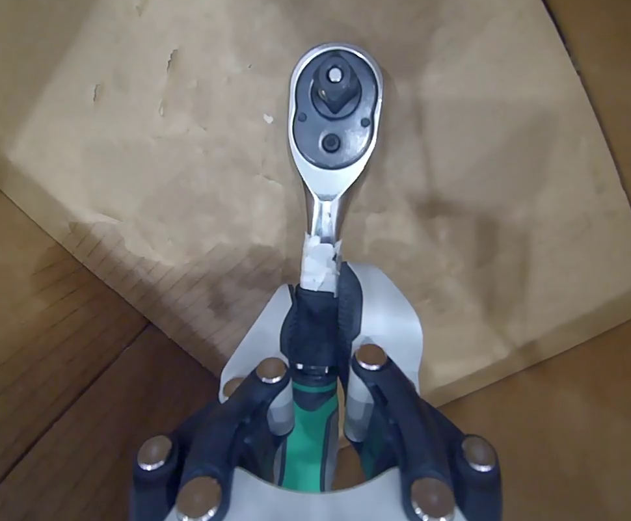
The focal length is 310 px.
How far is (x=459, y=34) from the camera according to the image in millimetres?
99

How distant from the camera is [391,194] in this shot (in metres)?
0.126

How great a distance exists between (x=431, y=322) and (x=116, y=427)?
0.150 metres

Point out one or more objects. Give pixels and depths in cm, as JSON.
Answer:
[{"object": "cardboard box", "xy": [118, 91], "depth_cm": 12.3}, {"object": "ratchet wrench", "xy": [336, 116], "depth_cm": 9.3}]

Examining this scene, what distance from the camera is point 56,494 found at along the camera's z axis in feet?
0.351

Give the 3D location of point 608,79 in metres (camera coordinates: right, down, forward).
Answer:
(0.091, -0.057, 0.087)

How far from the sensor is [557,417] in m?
0.128

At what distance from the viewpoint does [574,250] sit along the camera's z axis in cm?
12.5

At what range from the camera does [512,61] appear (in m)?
0.100

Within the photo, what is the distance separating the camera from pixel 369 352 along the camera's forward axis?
87 millimetres

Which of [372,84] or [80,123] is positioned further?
[80,123]

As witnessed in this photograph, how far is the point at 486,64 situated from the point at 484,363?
137 mm

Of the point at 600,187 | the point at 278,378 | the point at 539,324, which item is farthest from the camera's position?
the point at 539,324

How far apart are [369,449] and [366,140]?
0.088 m

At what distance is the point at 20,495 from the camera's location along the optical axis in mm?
99

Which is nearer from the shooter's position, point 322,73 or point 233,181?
point 322,73

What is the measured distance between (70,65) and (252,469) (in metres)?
0.156

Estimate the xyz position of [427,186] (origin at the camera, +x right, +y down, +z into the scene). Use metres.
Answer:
(0.044, -0.029, 0.123)
